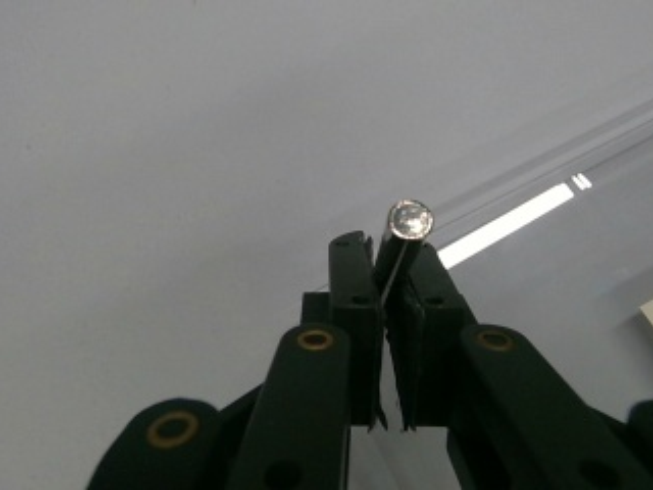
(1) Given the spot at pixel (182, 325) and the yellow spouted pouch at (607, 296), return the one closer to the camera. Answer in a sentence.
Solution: This photo doesn't show any yellow spouted pouch.
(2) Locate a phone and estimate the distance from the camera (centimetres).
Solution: I don't see the phone anywhere in the frame.
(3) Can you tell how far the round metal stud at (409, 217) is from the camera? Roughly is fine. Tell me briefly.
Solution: 8 centimeters, roughly.
